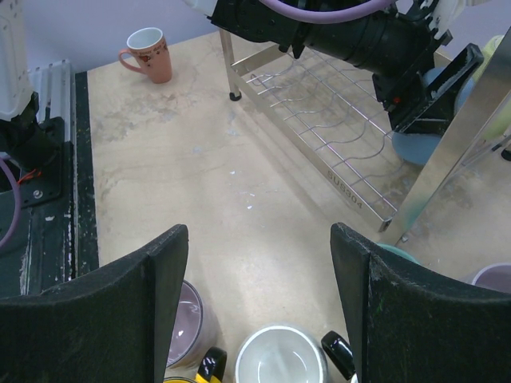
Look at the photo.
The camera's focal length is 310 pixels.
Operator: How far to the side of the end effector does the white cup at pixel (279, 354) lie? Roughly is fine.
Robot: right 2cm
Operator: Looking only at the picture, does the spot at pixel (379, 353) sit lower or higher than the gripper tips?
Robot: lower
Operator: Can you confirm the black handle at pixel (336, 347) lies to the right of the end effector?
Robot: yes
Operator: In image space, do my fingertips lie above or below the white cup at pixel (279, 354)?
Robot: above
